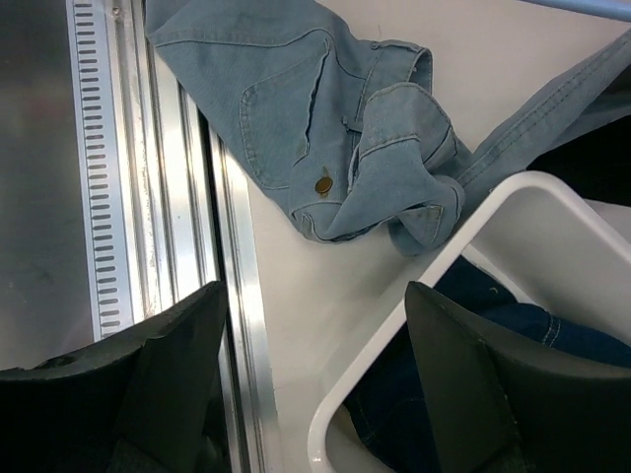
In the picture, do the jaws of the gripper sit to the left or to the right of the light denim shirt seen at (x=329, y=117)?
Left.

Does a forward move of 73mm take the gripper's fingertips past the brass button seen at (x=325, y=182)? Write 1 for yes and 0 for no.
0

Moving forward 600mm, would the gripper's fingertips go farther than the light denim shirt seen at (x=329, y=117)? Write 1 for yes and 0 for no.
1

